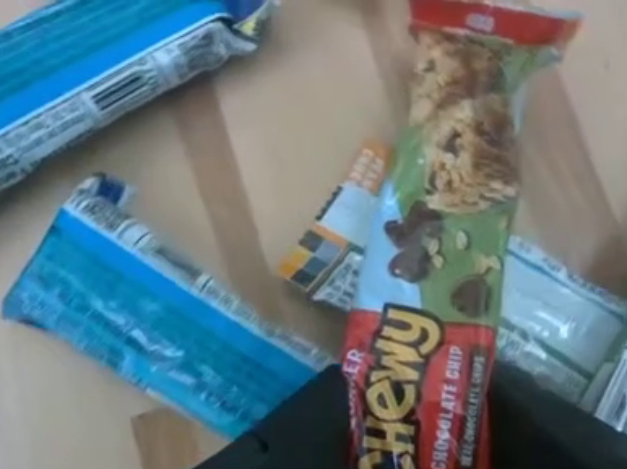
Break down the path from the hand to the red-and-green Chewy bar at pixel 432,292 into its three gripper-frame parts. (Unit: centimetres) A rough figure will do. Count left and down and forward as positive. -> [0, -2, 0]
